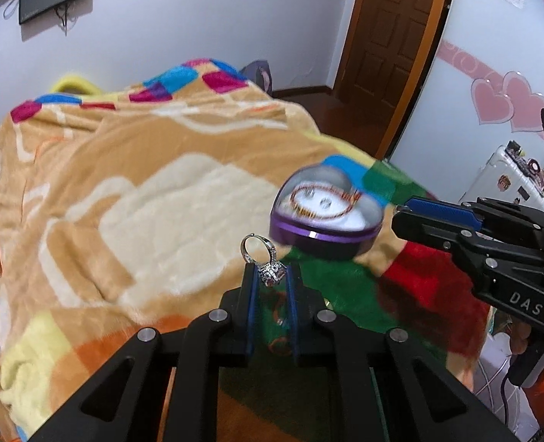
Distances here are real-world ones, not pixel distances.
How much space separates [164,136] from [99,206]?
0.122m

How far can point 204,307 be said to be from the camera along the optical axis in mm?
164

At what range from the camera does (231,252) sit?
0.196 meters

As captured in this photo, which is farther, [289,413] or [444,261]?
[444,261]

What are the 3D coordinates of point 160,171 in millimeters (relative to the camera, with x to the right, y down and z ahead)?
(-128, -56, 243)

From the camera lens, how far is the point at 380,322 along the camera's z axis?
163mm

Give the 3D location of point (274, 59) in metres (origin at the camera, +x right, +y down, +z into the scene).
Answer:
(0.014, -1.192, 1.450)

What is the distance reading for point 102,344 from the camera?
0.111 m

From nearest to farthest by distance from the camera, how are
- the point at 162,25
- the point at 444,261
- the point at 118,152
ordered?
the point at 444,261 < the point at 118,152 < the point at 162,25

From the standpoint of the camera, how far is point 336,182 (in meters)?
0.244

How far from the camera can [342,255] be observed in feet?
0.641

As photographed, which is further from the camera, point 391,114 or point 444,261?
point 391,114

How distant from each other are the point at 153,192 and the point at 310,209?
0.547 feet

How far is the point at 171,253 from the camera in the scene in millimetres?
193

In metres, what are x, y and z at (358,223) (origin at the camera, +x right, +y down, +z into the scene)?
(0.079, 0.003, 0.204)

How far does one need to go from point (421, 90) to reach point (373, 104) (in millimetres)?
925

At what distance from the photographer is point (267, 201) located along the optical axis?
0.246m

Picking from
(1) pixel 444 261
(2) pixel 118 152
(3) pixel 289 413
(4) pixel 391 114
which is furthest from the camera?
(4) pixel 391 114

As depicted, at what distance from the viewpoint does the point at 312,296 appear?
9.8 centimetres

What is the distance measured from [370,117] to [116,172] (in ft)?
6.678

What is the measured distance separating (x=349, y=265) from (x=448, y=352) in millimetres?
131

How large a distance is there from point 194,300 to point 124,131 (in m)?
0.246

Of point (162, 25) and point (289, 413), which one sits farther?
point (162, 25)
